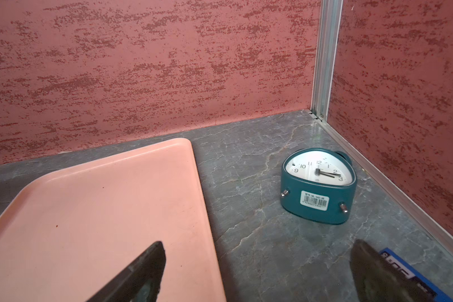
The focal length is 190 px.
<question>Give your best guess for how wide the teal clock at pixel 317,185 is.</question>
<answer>Looks like 8.1 centimeters.</answer>
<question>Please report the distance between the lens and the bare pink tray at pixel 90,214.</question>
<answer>About 26.8 centimeters.</answer>
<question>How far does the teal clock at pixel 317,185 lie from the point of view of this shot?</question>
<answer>Roughly 20.6 centimeters.</answer>
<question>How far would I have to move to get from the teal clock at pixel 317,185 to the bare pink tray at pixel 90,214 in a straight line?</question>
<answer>roughly 31.1 centimeters</answer>
